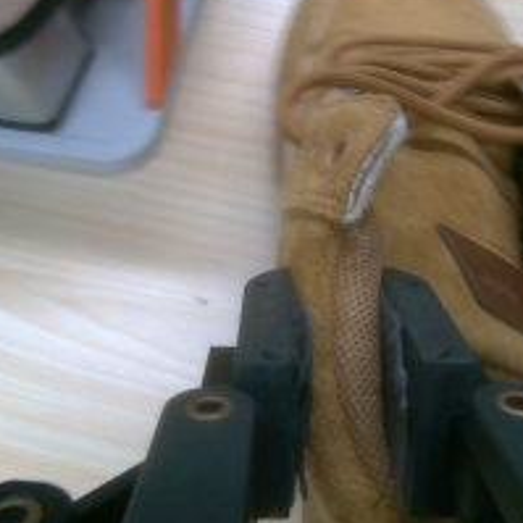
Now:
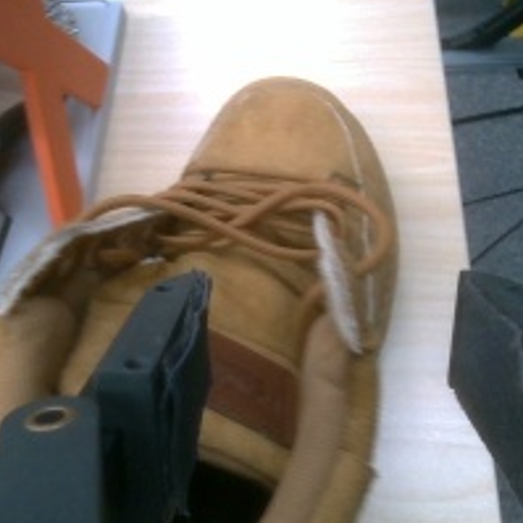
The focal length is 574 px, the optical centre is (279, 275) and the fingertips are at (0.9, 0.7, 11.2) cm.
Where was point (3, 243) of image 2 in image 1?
[84, 76]
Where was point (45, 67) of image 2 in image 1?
out of view
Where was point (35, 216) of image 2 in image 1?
[122, 55]
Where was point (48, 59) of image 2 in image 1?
out of view
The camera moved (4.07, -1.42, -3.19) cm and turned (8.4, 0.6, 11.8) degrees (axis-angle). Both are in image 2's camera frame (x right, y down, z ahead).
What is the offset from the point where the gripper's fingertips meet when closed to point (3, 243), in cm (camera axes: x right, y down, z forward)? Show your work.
Match in image 1: (84, 76)
Lens distortion: small
Without the rotation = (84, 76) rotated by (-8.4, -0.6, -11.8) degrees = (57, 208)
Parallax in x = 57 - 3 = 54 px
Pixels from centre = 57 - 279 = -222 px
Depth = (focal length × move right - pixels from centre × move ahead) / parallax = (574 × 4.07 - (-222) × (-3.19)) / 54 = (2336.18 - 708.18) / 54 = 1628 / 54 = 30.1 cm
Right of the camera = (x - centre x) × depth / focal length = (3 - 279) × 30.1 / 574 = -14.5 cm
Down from the camera = (y - centre y) × depth / focal length = (243 - 275) × 30.1 / 574 = -1.7 cm
Offset = (right, down, depth) - fingertips = (-14.5, -1.7, 30.1) - (0.9, 0.7, 11.2) = (-15.4, -2.4, 18.9) cm
Between the fingers? no
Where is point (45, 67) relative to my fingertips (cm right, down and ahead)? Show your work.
Match in image 1: out of view, so can't triangulate
Estimated depth ≈ 27.3 cm
Right of the camera = (x - centre x) × depth / focal length = (45 - 279) × 27.3 / 574 = -11.1 cm
Down from the camera = (y - centre y) × depth / focal length = (67 - 275) × 27.3 / 574 = -9.9 cm
Offset = (right, down, depth) - fingertips = (-11.1, -9.9, 27.3) - (0.9, 0.7, 11.2) = (-12.0, -10.6, 16.1) cm
Between the fingers? no
